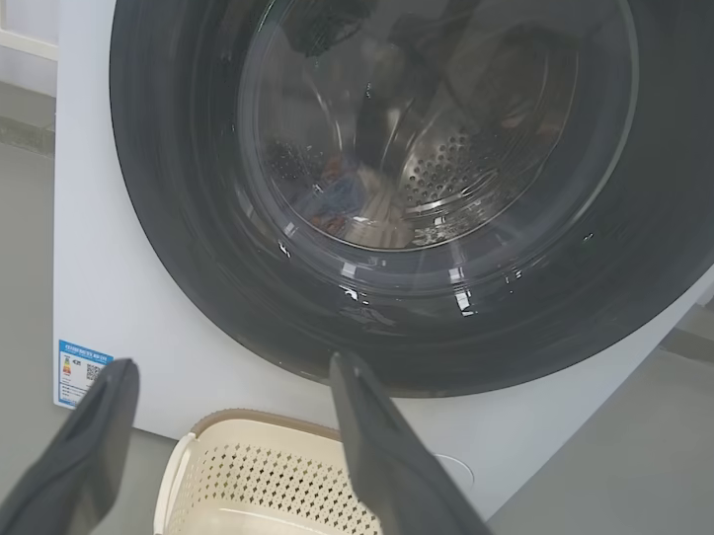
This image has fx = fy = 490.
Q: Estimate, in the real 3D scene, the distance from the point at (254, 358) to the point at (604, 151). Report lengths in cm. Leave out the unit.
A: 34.8
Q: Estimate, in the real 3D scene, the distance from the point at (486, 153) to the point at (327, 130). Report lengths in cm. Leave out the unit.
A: 12.7
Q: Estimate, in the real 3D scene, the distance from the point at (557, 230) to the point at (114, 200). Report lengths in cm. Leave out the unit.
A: 37.2
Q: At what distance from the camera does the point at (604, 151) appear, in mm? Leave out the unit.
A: 401
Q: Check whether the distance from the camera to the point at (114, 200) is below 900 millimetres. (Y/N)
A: Y
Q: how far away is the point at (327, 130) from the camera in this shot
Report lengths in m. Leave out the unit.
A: 0.412
